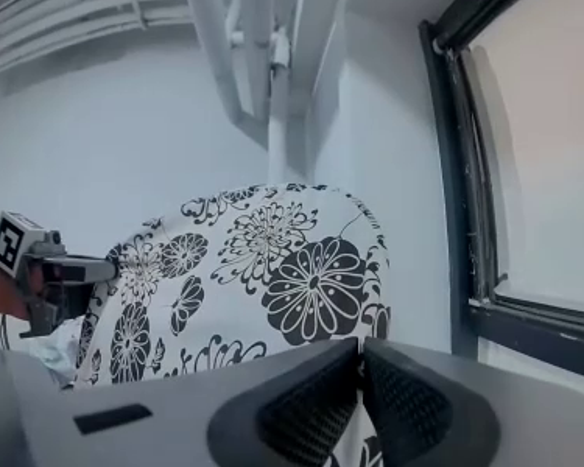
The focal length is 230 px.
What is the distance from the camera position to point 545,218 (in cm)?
28.0

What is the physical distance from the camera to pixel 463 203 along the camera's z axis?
0.420 meters

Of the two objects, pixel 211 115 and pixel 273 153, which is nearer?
pixel 273 153

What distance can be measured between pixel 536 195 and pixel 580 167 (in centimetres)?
11.8

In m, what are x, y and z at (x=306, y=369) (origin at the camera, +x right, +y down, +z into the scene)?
(0.003, 0.050, 0.082)

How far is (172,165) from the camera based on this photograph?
1.451 m

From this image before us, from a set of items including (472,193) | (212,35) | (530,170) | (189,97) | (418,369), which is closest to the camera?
(418,369)

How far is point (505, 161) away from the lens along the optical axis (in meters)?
0.340

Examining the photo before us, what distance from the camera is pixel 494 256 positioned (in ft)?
1.349

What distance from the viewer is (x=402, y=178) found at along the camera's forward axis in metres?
0.459

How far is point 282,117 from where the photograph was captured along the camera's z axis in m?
1.039

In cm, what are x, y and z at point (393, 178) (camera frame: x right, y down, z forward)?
(21.2, -12.0, 46.1)

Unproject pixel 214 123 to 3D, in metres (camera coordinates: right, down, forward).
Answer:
(-0.495, -0.646, 1.381)

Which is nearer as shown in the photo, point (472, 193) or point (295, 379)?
point (295, 379)

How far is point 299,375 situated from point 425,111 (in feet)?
1.885

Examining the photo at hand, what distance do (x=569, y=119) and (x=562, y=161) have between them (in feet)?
0.246

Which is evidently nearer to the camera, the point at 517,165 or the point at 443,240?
the point at 517,165

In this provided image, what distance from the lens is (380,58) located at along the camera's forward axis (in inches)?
17.71

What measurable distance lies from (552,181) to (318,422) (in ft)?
1.628

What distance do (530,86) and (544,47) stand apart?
7.3cm

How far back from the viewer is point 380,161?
0.465m

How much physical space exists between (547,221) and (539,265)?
97 millimetres

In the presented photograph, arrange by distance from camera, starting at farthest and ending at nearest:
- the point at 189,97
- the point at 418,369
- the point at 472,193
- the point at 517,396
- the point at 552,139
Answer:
1. the point at 189,97
2. the point at 472,193
3. the point at 552,139
4. the point at 418,369
5. the point at 517,396
